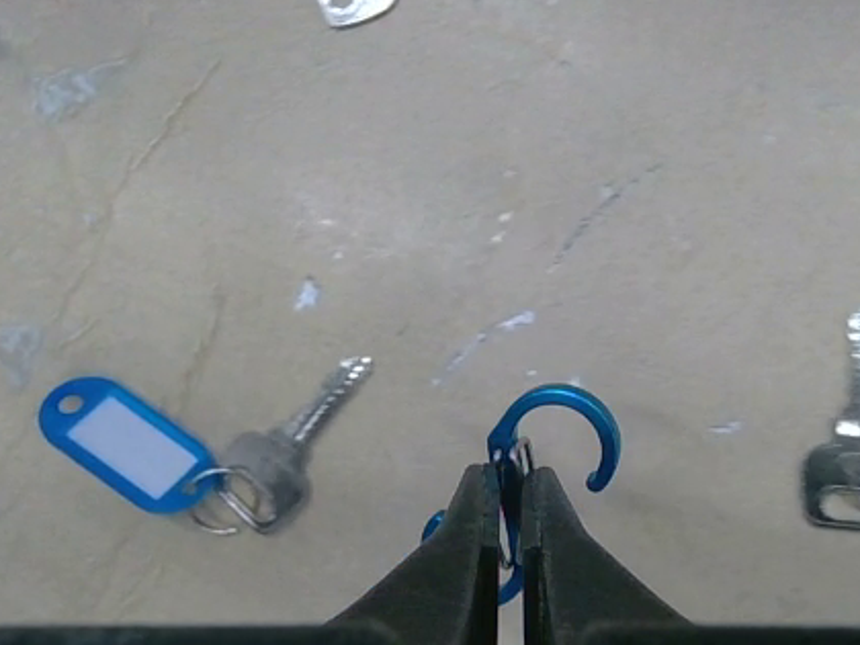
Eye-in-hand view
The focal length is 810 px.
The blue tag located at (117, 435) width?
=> About 0.9 inches, judging by the image.
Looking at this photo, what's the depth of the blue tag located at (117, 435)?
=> The camera is 8.0 inches from the blue tag located at (117, 435).
